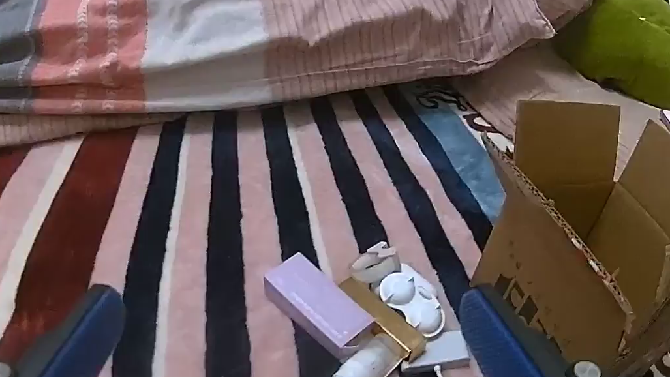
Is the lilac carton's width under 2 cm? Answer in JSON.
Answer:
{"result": false}
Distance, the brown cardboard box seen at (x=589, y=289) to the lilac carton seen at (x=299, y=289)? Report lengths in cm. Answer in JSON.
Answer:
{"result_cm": 20.4}
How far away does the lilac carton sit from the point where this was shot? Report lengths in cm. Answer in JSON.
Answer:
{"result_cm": 29.5}
